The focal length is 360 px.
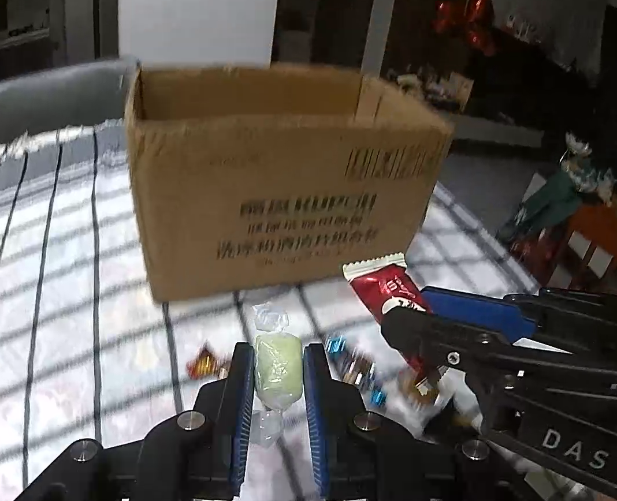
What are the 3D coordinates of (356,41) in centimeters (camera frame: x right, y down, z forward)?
(42.1, -169.1, 251.2)

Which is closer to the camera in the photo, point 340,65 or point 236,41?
point 236,41

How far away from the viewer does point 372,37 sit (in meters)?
2.303

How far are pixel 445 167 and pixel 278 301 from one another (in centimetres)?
243.1

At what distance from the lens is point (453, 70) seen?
2.335m

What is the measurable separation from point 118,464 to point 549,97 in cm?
402.2

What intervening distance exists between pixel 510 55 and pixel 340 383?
333.6 cm

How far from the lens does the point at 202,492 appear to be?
0.206 ft

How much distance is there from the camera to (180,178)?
7.59 inches

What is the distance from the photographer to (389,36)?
2.130 meters

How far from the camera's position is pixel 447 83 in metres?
2.345

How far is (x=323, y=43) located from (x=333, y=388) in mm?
3520

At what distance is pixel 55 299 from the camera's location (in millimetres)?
245

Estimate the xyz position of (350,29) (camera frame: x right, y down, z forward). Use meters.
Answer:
(0.385, -1.846, 2.550)

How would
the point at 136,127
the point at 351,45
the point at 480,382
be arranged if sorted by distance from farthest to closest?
the point at 351,45 → the point at 136,127 → the point at 480,382

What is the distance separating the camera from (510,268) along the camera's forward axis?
379mm

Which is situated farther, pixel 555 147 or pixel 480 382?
pixel 555 147

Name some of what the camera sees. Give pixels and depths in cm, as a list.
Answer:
- open brown cardboard box (283, 178): 22.1 cm
- black-and-white checked cloth (23, 305): 23.1 cm
- pale green wrapped candy (277, 380): 11.3 cm
- red-gold candy (205, 363): 22.0 cm
- blue foil candy (355, 371): 23.8 cm
